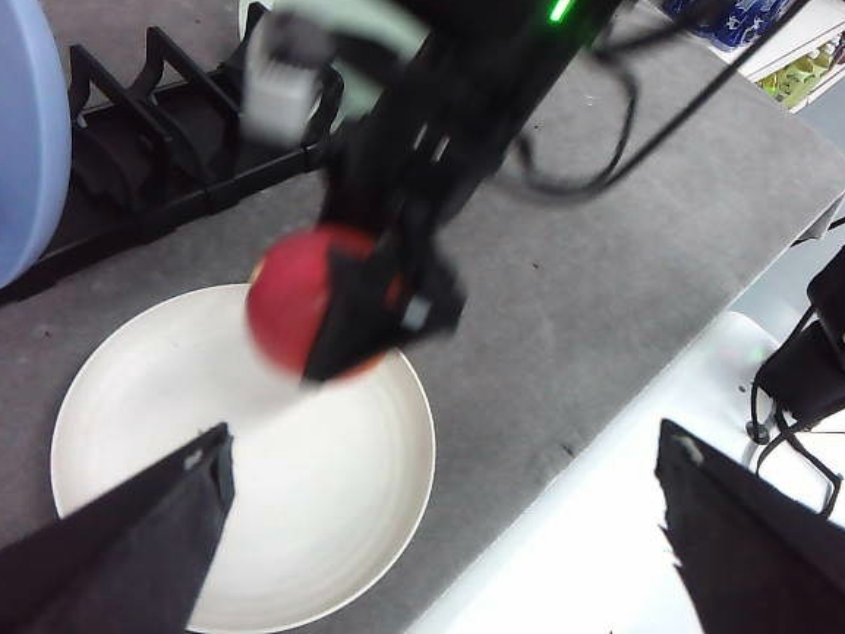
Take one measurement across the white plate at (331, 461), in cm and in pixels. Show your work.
Actual size: about 20.3 cm
Opposite edges: (114, 334), (385, 569)
Size in pixels = sqrt((385 - 114)^2 + (569 - 334)^2) = 359 px
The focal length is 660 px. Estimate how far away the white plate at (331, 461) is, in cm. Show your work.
Distance from the camera = focal length * actual size / size in pixels = 660 * 20.3 / 359 = 37.3 cm
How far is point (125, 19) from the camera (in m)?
0.579
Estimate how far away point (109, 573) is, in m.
0.082
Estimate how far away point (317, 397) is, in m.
0.418
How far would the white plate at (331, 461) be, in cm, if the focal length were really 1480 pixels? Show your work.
Distance from the camera = focal length * actual size / size in pixels = 1480 * 20.3 / 359 = 83.7 cm
